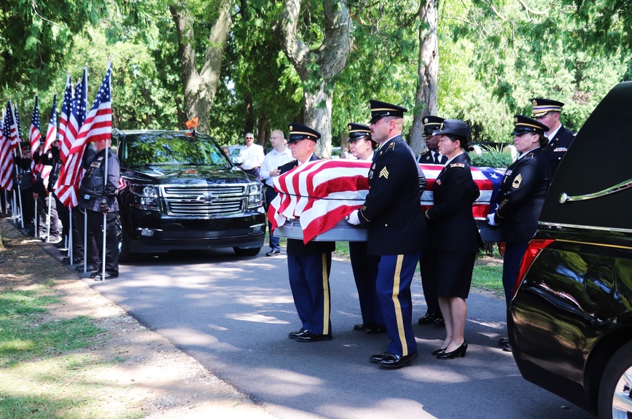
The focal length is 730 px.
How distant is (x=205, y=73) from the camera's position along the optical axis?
24717 millimetres

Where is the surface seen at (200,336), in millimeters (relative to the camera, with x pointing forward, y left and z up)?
(7094, 1119, -1233)

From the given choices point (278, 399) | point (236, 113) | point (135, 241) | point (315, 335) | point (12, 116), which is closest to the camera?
point (278, 399)

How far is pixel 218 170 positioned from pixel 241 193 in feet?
2.56

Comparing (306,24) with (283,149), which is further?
(306,24)

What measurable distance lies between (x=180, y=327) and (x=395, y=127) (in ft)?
10.3

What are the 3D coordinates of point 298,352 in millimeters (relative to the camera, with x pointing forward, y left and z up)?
(6478, 156, -1273)

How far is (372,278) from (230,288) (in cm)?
318

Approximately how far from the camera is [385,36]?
13422mm

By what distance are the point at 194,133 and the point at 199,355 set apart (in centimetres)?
792

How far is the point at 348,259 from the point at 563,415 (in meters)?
7.90

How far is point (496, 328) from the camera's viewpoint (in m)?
7.40

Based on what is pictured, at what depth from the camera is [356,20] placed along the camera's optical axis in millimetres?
14042

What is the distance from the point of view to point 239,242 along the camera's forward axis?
12.0 metres

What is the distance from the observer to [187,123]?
15854mm

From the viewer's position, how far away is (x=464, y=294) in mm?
6047

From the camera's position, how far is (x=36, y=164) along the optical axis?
16.0 meters

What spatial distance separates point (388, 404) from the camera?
5.04 metres

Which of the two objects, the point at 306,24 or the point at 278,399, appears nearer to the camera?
the point at 278,399

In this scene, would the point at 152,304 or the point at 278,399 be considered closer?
the point at 278,399

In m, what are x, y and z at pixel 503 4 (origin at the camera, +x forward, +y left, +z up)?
(20.01, -5.16, 5.66)

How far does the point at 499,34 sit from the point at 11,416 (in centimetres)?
1384

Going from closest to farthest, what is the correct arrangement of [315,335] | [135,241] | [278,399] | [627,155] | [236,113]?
[627,155] → [278,399] → [315,335] → [135,241] → [236,113]
